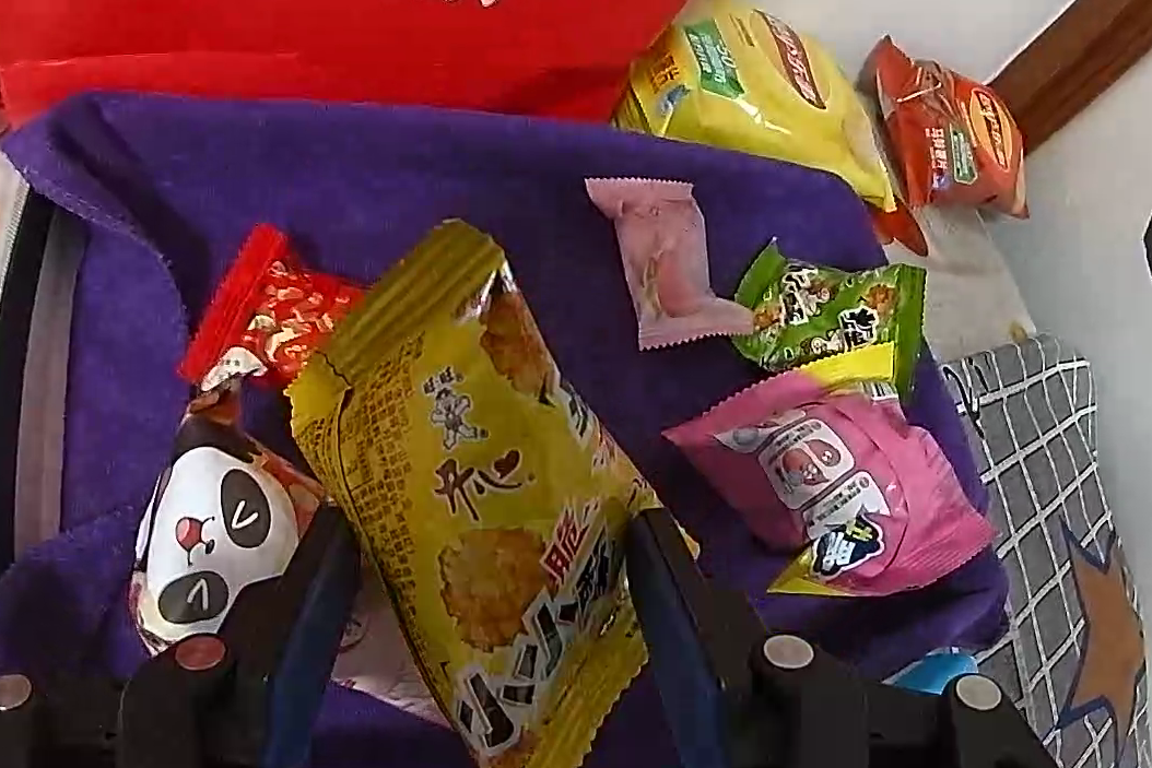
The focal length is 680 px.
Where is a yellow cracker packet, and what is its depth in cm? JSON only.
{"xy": [489, 498], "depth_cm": 9.2}
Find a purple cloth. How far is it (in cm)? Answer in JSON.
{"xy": [173, 177], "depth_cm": 18.8}
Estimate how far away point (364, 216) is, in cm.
21.6
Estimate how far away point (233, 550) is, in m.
0.116
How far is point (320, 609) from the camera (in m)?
0.085
